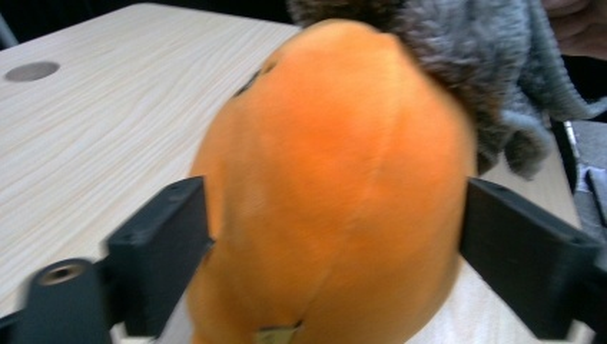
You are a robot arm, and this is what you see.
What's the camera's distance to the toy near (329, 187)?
About 2.9 inches
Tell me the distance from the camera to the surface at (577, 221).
About 7.9 inches
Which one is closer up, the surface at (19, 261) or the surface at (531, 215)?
The surface at (531, 215)
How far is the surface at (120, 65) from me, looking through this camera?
About 13.8 inches
